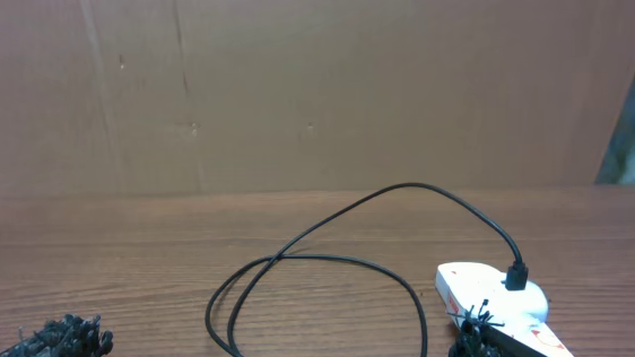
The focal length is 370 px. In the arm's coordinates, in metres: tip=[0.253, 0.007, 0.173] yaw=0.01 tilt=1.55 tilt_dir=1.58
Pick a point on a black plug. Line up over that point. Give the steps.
Black plug: at (516, 276)
Where the gripper would land: below the picture
Gap right in the picture ~ 0.182 m
Gap up in the picture ~ 0.163 m
Picture right, in the arm's axes = (cos(yaw), sin(yaw)) = (cos(0.01), sin(0.01)) = (1.000, 0.010)
Picture up, in the arm's axes = (-sin(yaw), cos(yaw)) = (-0.010, 1.000)
Move = gap right * picture right + gap up * picture up = 0.182 * (1.000, 0.010) + 0.163 * (-0.010, 1.000) = (0.180, 0.165) m
Target = tip + move = (0.253, 0.007) + (0.180, 0.165) = (0.433, 0.172) m
Length of the move = sqrt(0.180**2 + 0.165**2) = 0.244 m
Already lined up (within 0.02 m)? 0.244 >= 0.02, so no
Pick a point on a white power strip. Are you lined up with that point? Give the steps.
White power strip: at (469, 281)
Where the gripper would land: below the picture
Gap right in the picture ~ 0.159 m
Gap up in the picture ~ 0.186 m
Picture right, in the arm's axes = (cos(yaw), sin(yaw)) = (cos(0.01), sin(0.01)) = (1.000, 0.010)
Picture up, in the arm's axes = (-sin(yaw), cos(yaw)) = (-0.010, 1.000)
Move = gap right * picture right + gap up * picture up = 0.159 * (1.000, 0.010) + 0.186 * (-0.010, 1.000) = (0.157, 0.188) m
Target = tip + move = (0.253, 0.007) + (0.157, 0.188) = (0.410, 0.195) m
Length of the move = sqrt(0.157**2 + 0.188**2) = 0.245 m
Lined up (within 0.02 m)? 0.245 >= 0.02, so no
